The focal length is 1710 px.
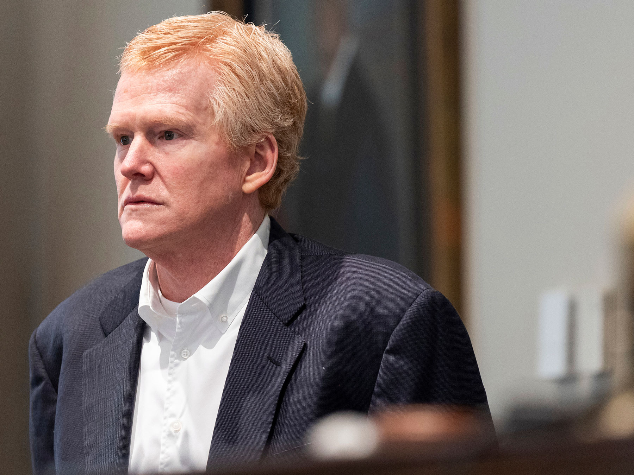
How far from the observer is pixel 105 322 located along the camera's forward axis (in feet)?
11.5

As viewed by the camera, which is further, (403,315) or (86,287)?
(86,287)

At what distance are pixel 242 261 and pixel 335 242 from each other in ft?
7.10

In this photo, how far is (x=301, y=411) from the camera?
2.95m

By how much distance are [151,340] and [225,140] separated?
0.44 m

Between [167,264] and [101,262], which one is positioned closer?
[167,264]

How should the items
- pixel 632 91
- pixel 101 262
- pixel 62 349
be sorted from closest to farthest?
1. pixel 62 349
2. pixel 632 91
3. pixel 101 262

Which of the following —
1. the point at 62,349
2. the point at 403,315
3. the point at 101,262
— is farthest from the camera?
the point at 101,262

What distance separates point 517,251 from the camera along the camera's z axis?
491 centimetres

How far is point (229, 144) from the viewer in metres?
3.23

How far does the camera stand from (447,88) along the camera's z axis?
4972mm

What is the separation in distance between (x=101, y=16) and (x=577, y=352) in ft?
11.1

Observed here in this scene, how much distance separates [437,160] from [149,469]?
2138mm

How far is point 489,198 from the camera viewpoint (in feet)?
16.4

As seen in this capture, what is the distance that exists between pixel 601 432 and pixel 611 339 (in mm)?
3297

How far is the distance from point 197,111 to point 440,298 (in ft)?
1.85

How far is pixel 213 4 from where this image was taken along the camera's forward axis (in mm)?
6005

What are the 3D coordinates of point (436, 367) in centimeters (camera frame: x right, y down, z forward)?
(21, 23, 303)

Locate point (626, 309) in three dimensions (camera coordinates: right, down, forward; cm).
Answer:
(22, 5, 123)

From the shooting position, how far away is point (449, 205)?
499 cm

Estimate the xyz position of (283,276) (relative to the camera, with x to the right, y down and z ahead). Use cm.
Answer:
(-6, 7, 326)

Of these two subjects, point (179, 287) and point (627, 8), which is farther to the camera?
point (627, 8)

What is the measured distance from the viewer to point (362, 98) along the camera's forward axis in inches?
205
